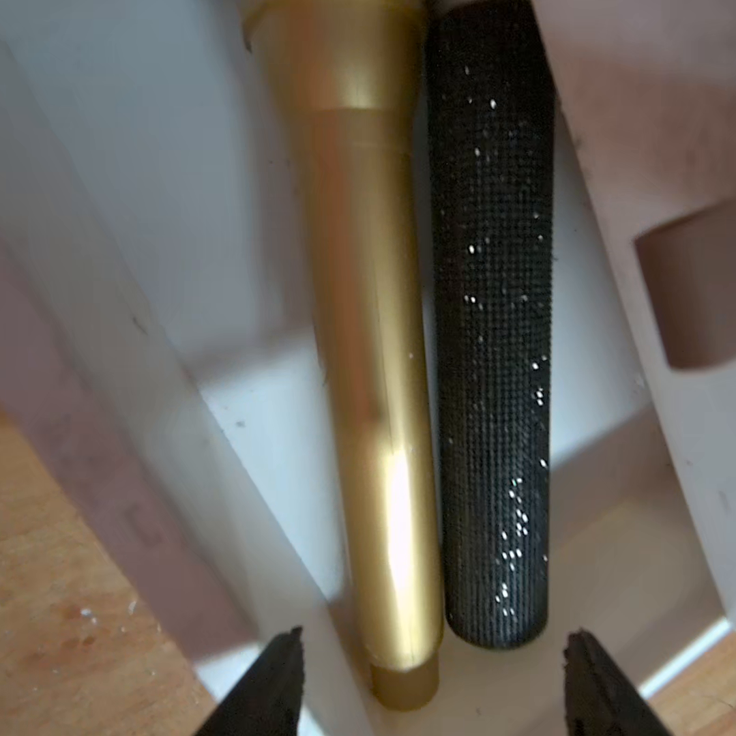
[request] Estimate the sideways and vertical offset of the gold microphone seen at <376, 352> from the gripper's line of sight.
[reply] Left by 0.6 in; up by 1.5 in
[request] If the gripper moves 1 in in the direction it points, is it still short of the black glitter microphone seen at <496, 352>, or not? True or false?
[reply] True
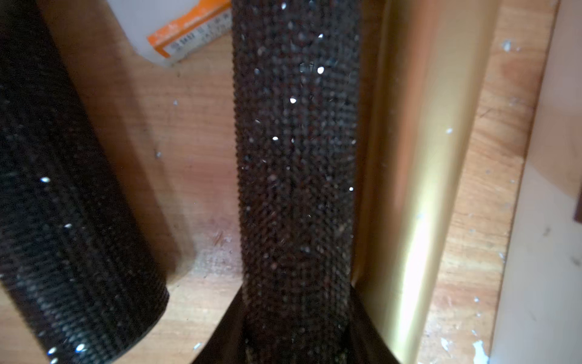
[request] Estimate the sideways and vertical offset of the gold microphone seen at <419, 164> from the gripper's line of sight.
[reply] Right by 1.8 in; up by 2.3 in
